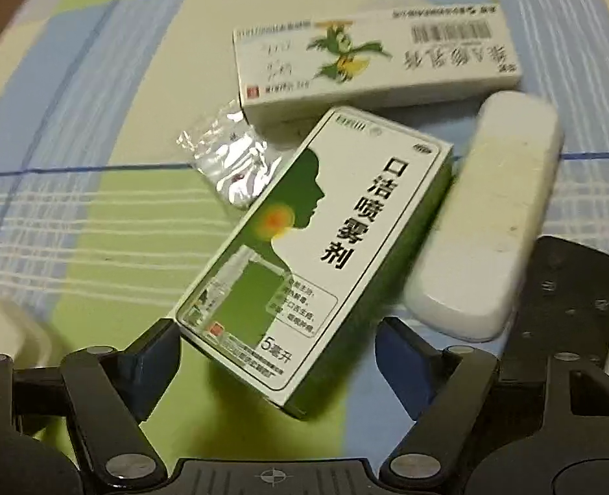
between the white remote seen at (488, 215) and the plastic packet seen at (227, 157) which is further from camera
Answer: the plastic packet
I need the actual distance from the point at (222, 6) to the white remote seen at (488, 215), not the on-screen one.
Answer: roughly 229mm
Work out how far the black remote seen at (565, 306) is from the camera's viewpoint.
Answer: roughly 152mm
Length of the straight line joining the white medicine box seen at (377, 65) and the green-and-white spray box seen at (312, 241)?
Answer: roughly 81mm
